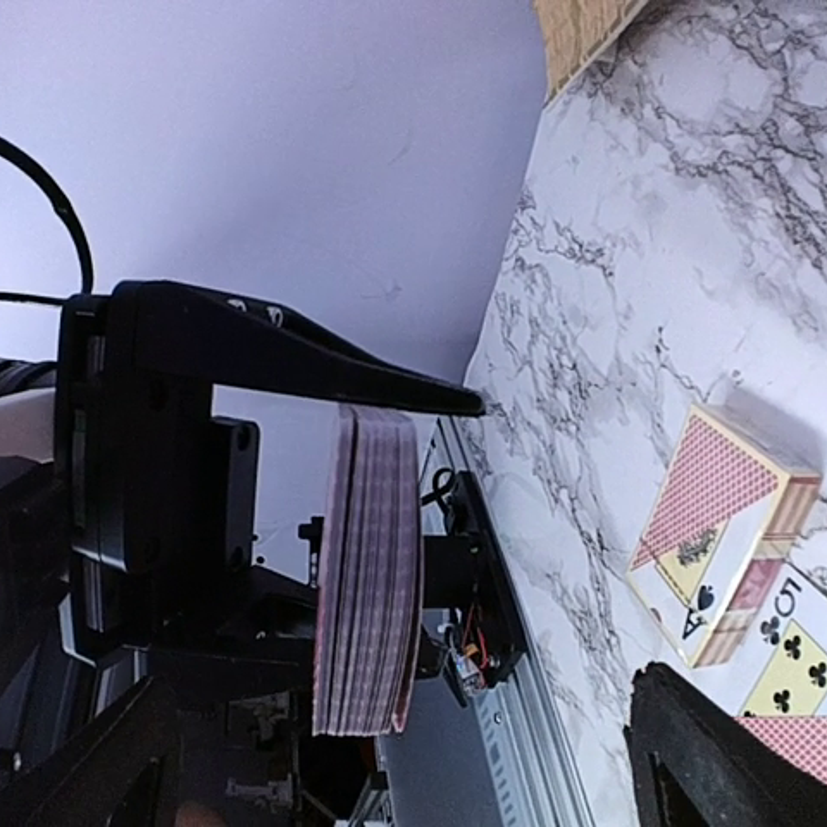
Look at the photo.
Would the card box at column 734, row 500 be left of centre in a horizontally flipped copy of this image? yes
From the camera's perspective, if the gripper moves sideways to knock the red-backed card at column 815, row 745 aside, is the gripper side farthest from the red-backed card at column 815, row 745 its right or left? left
